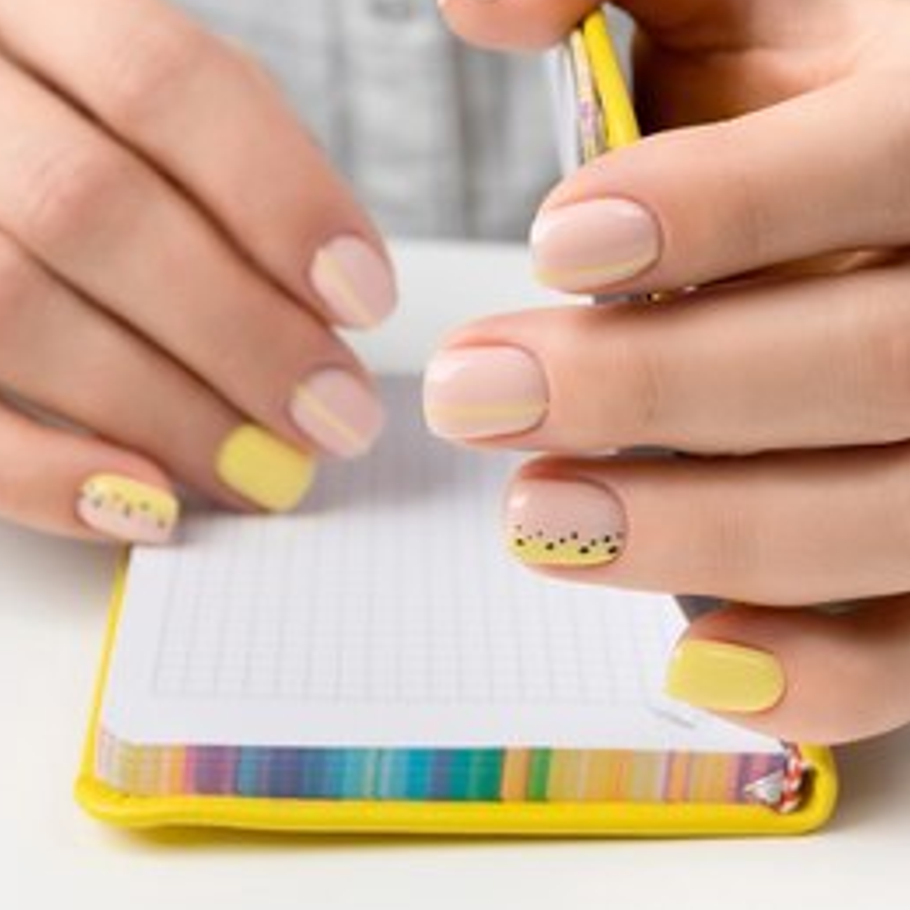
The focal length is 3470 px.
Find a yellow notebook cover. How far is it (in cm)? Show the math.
Location: (411, 680)
Edges: (110, 631), (831, 757)
Apparent size = √((831 - 110)² + (757 - 631)²) = 732 px
Real size ≈ 8.6 cm
Depth = focal length · real size / apparent size = 3470 · 8.6 / 732 = 40.8 cm
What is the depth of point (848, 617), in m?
0.406
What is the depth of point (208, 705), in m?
0.404
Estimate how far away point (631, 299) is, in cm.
39.4
